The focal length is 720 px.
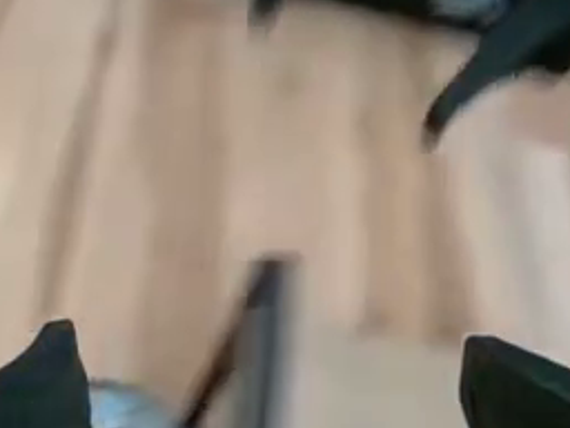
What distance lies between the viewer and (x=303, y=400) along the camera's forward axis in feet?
0.80

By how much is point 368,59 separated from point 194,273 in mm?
246

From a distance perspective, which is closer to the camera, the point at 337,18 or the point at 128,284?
the point at 128,284

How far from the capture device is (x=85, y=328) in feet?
1.26

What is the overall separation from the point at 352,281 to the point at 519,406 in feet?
1.20

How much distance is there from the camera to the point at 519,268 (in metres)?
0.51

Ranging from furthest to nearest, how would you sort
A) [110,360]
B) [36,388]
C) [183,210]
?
[183,210], [110,360], [36,388]

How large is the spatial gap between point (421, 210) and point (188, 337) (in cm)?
19.6

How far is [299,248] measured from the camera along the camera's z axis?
0.46 metres

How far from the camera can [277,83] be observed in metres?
0.53

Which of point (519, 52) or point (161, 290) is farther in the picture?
point (161, 290)

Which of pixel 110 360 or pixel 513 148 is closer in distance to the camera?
pixel 110 360

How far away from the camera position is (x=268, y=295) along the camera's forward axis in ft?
0.74

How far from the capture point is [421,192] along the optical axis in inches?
20.34

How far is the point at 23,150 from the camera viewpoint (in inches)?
17.08

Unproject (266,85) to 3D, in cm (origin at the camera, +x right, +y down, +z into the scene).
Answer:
(-1.5, -9.3, 52.7)

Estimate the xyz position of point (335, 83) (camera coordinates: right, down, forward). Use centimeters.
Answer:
(3.6, -9.7, 55.0)

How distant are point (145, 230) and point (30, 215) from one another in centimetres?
6.9

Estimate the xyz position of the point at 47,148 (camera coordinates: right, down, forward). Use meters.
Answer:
(-0.149, -0.041, 0.441)

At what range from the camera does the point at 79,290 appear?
0.40 meters

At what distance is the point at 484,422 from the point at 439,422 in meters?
0.16

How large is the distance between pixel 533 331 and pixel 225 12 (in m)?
0.32

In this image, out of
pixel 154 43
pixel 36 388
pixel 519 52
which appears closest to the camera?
pixel 36 388
